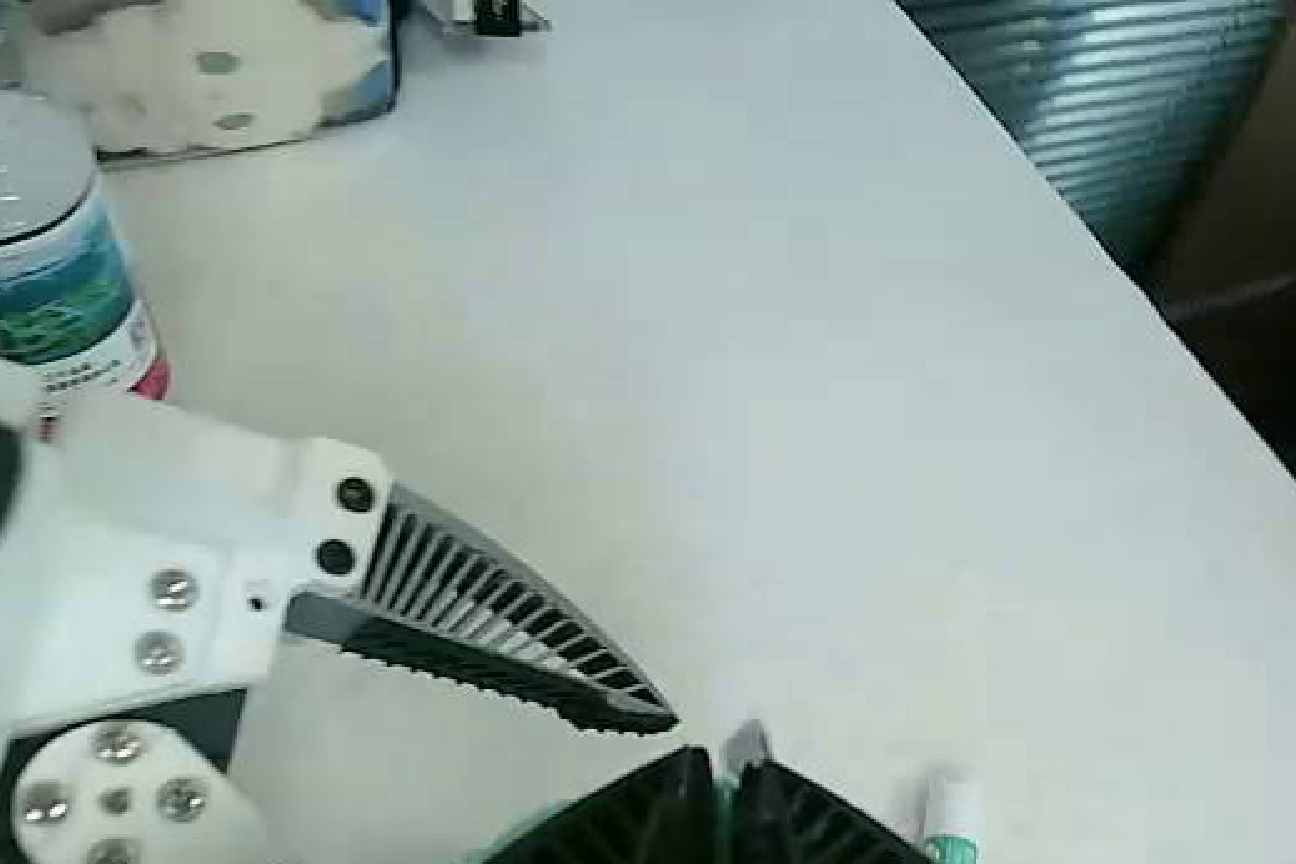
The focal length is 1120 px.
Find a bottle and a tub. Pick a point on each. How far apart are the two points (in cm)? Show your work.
Bottle: at (36, 250), depth ≈ 31.3 cm
Tub: at (208, 63), depth ≈ 44.7 cm
Offset across the image ≈ 11.7 cm
Depth offset = 44.7 - 31.3 = 13.4 cm
Total distance = √(offset across the image² + depth offset²) = √(11.7² + 13.4²) = 17.8 cm
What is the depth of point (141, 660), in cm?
14.8
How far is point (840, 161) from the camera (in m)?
0.59
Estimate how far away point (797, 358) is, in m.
0.52
